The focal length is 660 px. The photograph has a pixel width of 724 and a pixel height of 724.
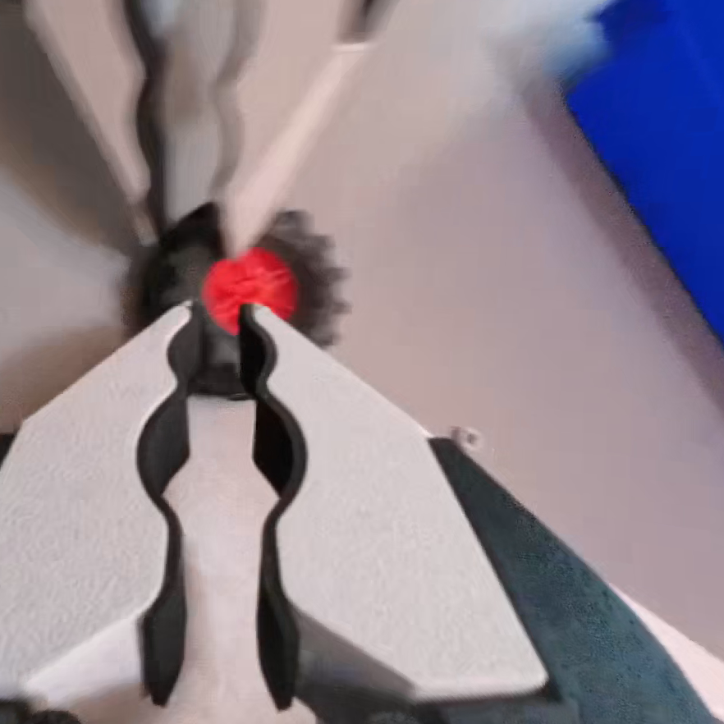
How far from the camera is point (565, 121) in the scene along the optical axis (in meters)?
0.298

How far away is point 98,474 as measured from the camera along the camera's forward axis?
8.2 centimetres

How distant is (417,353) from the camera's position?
23.1cm

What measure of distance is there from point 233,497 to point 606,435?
0.148 meters

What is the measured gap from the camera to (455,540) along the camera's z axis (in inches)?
3.24

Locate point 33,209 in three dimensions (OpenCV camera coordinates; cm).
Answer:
(-9.3, -4.3, 17.1)

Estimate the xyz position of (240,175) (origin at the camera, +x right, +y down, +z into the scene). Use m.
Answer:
(-0.028, -0.041, 0.144)

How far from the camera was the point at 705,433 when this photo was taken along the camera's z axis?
0.295 meters

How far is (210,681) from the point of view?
169 mm

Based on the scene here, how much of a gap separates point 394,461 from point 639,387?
0.213 m

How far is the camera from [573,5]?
319 millimetres

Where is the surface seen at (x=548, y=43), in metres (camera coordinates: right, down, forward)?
(0.073, -0.134, 0.305)

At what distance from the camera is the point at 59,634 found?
6.2 cm

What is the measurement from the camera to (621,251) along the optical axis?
297 millimetres
